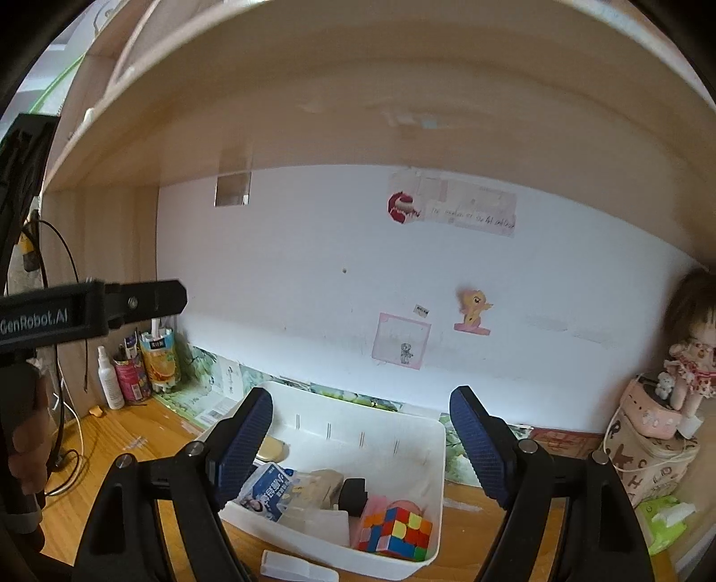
The direct distance between the carton at (x=266, y=490) and point (x=421, y=358) works out to twenty-seven centimetres.
Measured in 3D, the distance from the tin at (x=272, y=449) to the cube at (x=396, y=533) is twenty-five centimetres.
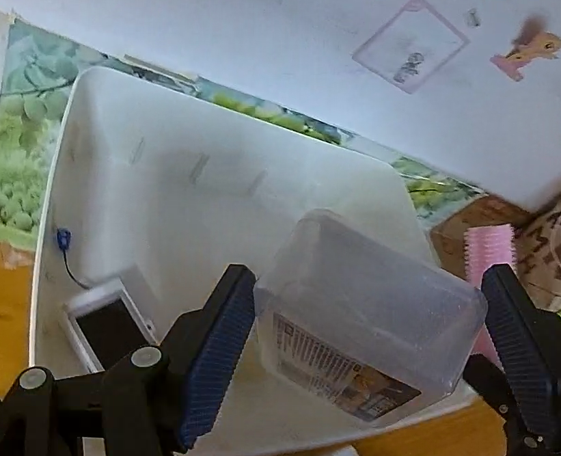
The direct distance between the white bin at (x=117, y=115) and point (x=501, y=14) works out to thirty-one centimetres.
Measured in 3D, the distance from point (x=432, y=341) to point (x=544, y=403) is four centimetres.
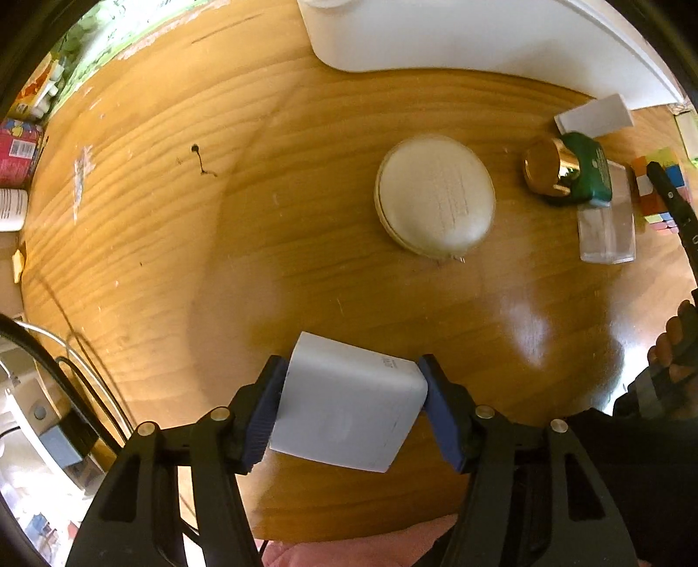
The direct distance between point (x=396, y=135) and the white box at (x=349, y=410) works out to twelve centimetres.
Measured in 3D, the distance from point (x=525, y=387) to point (x=215, y=310) is eighteen centimetres.
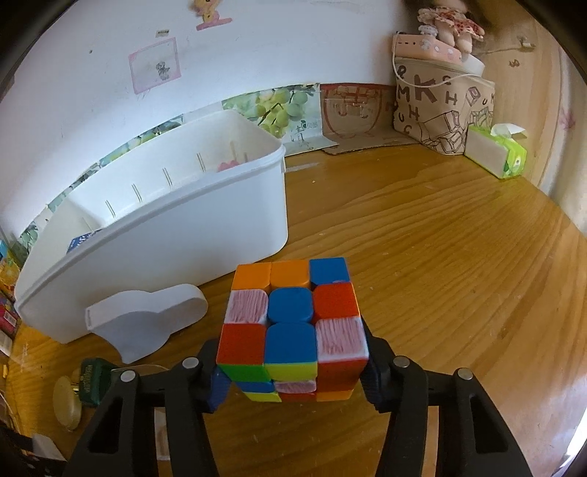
The direct distance between the cube at (x=292, y=327) and point (x=298, y=443) works out to eight centimetres.
Measured in 3D, the distance from point (x=379, y=111) to point (x=297, y=143) is eighteen centimetres.
